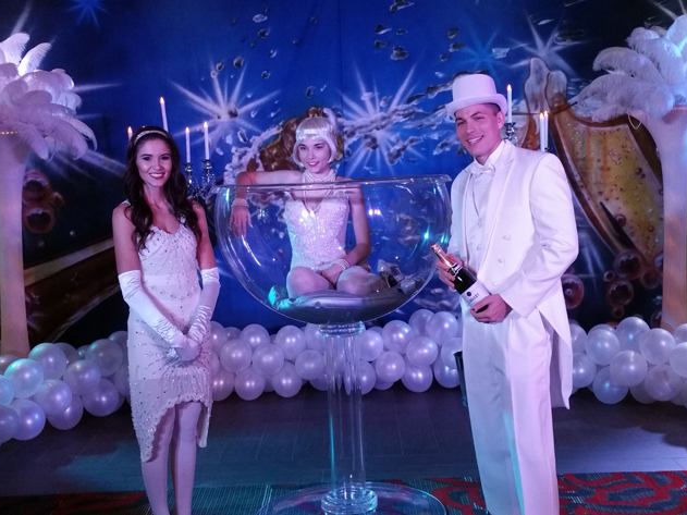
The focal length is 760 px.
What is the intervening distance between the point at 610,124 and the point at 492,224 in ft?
13.1

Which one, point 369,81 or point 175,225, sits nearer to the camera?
point 175,225

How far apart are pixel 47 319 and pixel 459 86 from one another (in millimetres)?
4841

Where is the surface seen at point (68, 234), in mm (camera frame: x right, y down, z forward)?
(-2310, -192, 6421)

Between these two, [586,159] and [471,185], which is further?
[586,159]

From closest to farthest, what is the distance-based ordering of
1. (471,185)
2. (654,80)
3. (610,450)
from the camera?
1. (471,185)
2. (610,450)
3. (654,80)

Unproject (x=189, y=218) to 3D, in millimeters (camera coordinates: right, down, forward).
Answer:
(-656, -167, 3268)

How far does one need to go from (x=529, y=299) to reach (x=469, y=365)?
1.38 feet

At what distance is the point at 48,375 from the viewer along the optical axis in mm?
5044

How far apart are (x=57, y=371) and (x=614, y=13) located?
5.11m

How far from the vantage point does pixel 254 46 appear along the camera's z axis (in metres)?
6.42

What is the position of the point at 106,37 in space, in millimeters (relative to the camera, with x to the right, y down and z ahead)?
(-1968, -1824, 6349)

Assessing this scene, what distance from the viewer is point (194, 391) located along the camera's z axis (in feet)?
10.5

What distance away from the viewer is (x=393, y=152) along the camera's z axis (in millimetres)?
6497

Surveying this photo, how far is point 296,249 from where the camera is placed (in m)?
2.45

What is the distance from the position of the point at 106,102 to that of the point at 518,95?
345 cm

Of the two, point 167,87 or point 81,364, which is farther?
point 167,87

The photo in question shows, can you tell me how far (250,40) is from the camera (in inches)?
253

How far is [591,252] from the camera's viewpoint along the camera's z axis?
6463 millimetres

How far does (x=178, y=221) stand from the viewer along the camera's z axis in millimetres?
3262

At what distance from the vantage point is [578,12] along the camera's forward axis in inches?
248

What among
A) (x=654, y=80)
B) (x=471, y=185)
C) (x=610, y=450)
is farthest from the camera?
(x=654, y=80)

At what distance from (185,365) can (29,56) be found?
3.50 metres
